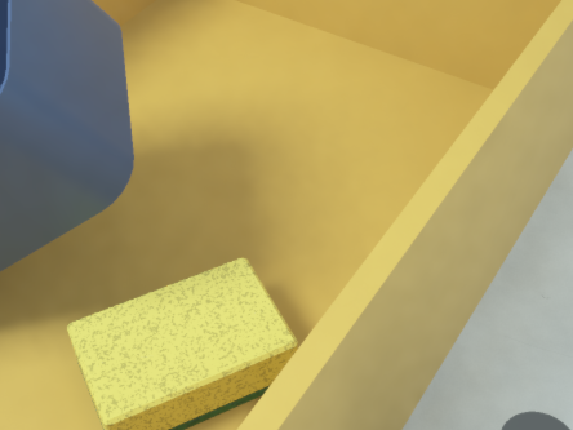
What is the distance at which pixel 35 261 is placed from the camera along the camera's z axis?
0.575 metres

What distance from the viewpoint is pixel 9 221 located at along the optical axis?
1.488 ft

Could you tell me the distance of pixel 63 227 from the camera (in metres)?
0.466

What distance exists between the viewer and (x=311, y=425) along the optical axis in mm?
332

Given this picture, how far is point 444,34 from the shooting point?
2.236ft

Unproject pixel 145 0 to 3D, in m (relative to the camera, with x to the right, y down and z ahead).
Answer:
(-0.126, -0.191, 0.776)

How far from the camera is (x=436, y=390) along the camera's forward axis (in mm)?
505

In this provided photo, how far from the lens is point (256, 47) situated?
73.6 centimetres

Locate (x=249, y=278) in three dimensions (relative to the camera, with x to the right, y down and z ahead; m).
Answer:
(-0.022, 0.037, 0.514)

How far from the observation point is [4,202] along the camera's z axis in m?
0.441

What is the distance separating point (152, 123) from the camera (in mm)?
669
